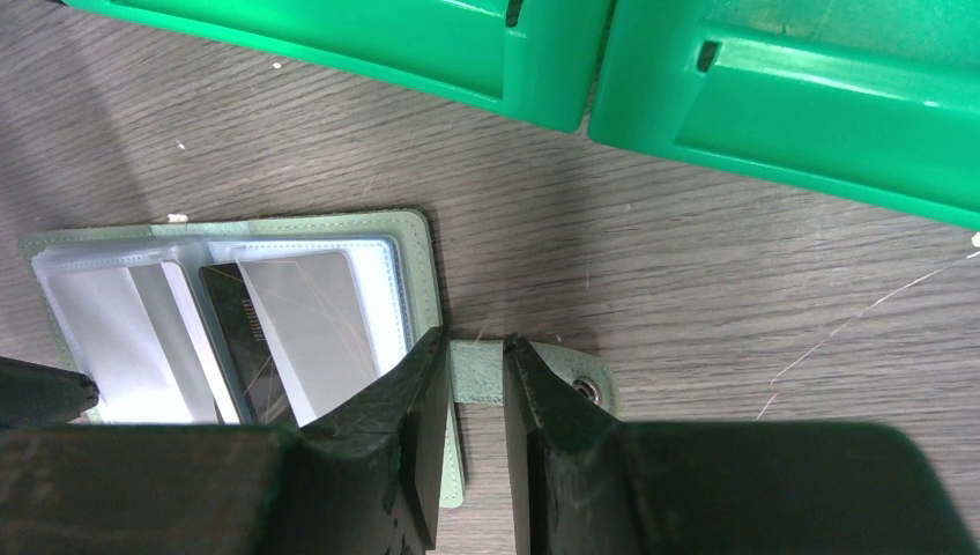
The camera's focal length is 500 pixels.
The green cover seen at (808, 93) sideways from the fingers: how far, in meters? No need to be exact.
Right 0.05 m.
